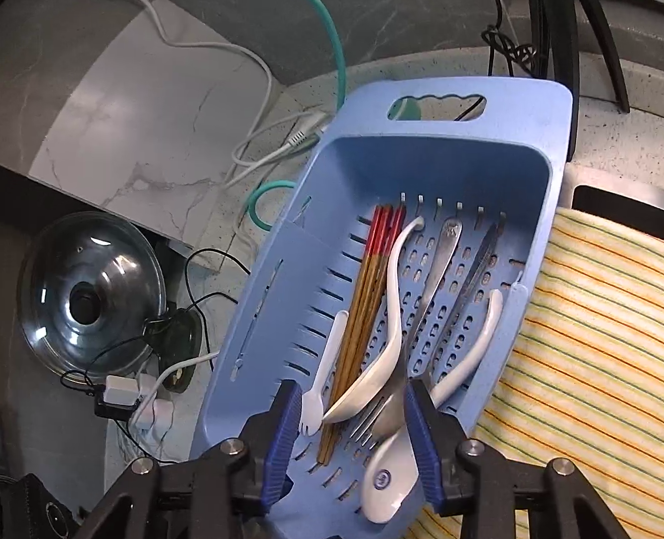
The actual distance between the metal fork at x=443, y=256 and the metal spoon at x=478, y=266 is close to 2.9 cm.
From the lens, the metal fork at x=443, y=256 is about 21.8 cm away.
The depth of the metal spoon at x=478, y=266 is 19.8 cm.
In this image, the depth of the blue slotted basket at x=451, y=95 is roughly 17.6 cm.
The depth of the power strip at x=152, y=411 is 38.8 cm.
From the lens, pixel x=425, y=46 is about 26.1 cm away.
